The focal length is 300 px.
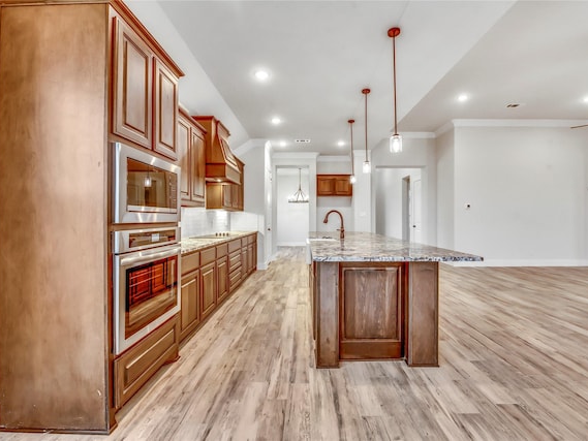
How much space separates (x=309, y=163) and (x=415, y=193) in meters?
3.02

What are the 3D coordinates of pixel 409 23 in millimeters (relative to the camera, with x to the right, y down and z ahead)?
(1083, -1837, 2746)

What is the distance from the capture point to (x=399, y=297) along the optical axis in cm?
229

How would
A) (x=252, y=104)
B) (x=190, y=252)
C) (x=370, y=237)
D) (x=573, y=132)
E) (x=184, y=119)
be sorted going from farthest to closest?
1. (x=573, y=132)
2. (x=252, y=104)
3. (x=370, y=237)
4. (x=184, y=119)
5. (x=190, y=252)

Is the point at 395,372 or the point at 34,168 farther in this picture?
the point at 395,372

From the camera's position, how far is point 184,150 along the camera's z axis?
337 centimetres

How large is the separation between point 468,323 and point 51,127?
149 inches

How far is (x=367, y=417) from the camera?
5.52 ft

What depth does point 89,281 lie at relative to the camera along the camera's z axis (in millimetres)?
1577

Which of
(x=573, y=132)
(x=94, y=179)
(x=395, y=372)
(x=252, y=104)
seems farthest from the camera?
(x=573, y=132)

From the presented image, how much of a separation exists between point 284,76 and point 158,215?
8.88 ft

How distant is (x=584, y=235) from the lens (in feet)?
19.3

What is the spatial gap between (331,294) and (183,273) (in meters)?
1.30

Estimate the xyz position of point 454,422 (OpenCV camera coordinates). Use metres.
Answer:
(0.88, 1.12, 1.61)

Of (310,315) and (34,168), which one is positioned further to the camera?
(310,315)

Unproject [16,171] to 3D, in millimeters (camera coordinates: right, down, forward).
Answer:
(-1434, -251, 1603)

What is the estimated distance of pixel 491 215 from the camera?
5982 millimetres

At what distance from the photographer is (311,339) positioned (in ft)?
9.26

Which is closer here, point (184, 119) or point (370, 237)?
point (184, 119)

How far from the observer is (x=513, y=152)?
19.6 ft

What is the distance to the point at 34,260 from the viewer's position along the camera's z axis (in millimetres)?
1591

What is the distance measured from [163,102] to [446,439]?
2686mm

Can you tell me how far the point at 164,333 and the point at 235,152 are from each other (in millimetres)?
4890
